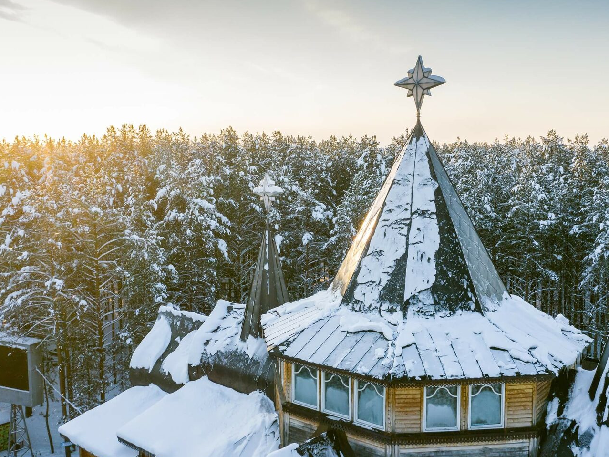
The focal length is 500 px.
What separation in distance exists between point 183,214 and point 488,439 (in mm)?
22241

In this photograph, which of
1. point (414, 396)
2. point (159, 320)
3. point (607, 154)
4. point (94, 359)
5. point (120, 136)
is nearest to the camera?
point (414, 396)

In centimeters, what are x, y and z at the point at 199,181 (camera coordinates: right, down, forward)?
(-629, -279, 2983)

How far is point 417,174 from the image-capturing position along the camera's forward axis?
1088cm

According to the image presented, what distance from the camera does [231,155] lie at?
141ft

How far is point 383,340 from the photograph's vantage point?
30.2 ft

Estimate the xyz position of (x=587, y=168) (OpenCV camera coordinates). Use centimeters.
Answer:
(1936, -412, 3359)

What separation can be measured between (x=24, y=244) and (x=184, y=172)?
11504 millimetres

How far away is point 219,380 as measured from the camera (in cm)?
1434

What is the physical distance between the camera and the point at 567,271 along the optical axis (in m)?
29.9

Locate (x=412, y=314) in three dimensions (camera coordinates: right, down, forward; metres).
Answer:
(2.10, 1.66, 9.61)

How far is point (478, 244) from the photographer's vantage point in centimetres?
1111

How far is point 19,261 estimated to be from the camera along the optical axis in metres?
21.7

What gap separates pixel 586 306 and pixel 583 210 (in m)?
5.75

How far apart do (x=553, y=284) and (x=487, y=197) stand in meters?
6.63

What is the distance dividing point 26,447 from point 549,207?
3030cm

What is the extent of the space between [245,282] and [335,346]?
23362 millimetres

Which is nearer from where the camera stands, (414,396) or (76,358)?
(414,396)

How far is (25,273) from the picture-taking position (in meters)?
21.1

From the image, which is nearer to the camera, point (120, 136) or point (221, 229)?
point (221, 229)

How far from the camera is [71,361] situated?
73.2ft

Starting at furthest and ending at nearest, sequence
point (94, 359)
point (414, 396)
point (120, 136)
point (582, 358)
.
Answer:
1. point (120, 136)
2. point (94, 359)
3. point (582, 358)
4. point (414, 396)

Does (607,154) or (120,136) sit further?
(607,154)
